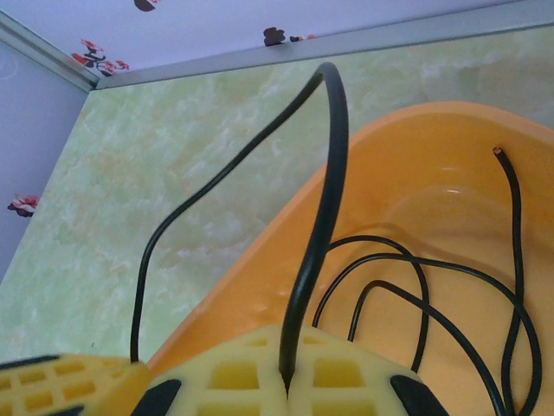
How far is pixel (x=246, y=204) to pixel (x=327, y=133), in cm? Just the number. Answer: 8.3
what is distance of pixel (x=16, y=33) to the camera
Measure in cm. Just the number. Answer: 48.2
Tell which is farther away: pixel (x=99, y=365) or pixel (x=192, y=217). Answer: pixel (x=192, y=217)
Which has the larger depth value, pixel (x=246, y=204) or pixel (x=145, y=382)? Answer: pixel (x=246, y=204)
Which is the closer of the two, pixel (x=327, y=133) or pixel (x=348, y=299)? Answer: pixel (x=348, y=299)
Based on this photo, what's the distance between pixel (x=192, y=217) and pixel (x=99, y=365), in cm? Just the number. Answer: 16.7
